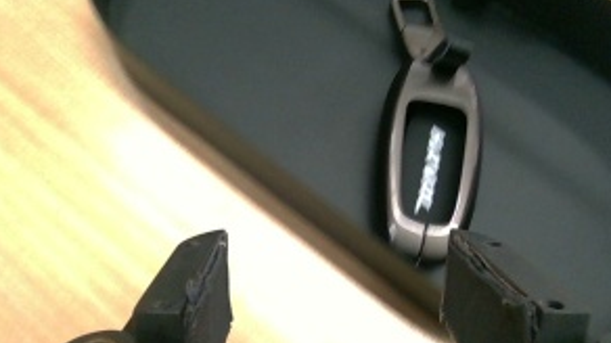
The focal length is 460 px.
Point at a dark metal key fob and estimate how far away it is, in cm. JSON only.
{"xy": [434, 118], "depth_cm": 18.4}
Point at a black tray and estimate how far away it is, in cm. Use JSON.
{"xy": [266, 63], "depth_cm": 21.1}
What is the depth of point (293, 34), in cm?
21.8
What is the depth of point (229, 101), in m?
0.203
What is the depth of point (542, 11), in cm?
21.5
